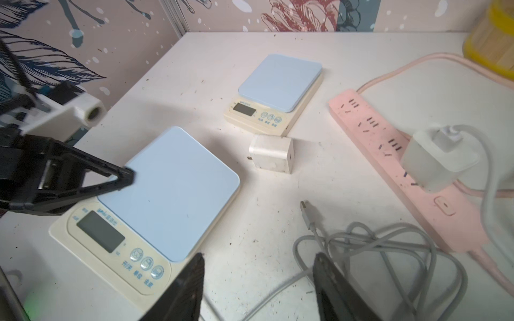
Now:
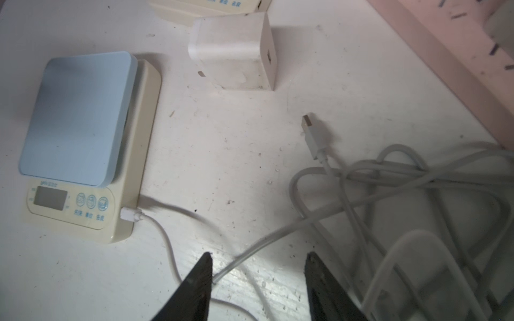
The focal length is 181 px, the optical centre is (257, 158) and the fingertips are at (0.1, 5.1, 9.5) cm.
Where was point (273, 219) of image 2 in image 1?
[283, 257]
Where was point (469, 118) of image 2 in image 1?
[404, 208]
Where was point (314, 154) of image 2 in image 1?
[307, 226]
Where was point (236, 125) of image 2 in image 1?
[265, 191]
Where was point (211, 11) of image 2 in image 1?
[260, 127]
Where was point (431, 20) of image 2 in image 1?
[375, 154]
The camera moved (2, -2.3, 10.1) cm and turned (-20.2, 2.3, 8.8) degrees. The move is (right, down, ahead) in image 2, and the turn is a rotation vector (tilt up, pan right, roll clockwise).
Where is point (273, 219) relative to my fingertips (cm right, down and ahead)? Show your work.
Match in image 1: (283, 257)
Lens distortion: small, but non-square pixels can throw off triangulation
Estimated depth ≈ 15.0 cm
Right of the camera ≈ 1.3 cm
Down from the camera ≈ 4.7 cm
From the fingertips = (right, down, depth) - fingertips = (1.3, 4.7, 15.0) - (0.1, 5.1, 9.5) = (1.2, -0.4, 5.5) cm
Between the fingers? no
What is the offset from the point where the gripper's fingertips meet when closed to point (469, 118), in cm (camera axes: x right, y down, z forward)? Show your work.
Match in image 1: (404, 208)
Lens distortion: small
Corrected for the turn = (404, 208) rotated by (20.2, -2.3, -8.8) degrees = (392, 121)
Disparity in x = 392 - 469 = -77 px
Pixels from centre = 392 - 257 = 135 px
Depth = (focal length · move right - pixels from centre · move ahead) / disparity = (181 · 2 - 135 · 10.1) / (-77) = (362 - 1363.5) / (-77) = -1001.5 / (-77) = 13.0 cm
Right of the camera ≈ 15.3 cm
Down from the camera ≈ -2.7 cm
From the fingertips = (right, down, depth) - fingertips = (15.3, -2.7, 13.0) - (0.1, 5.1, 9.5) = (15.2, -7.8, 3.5) cm
Between the fingers? no
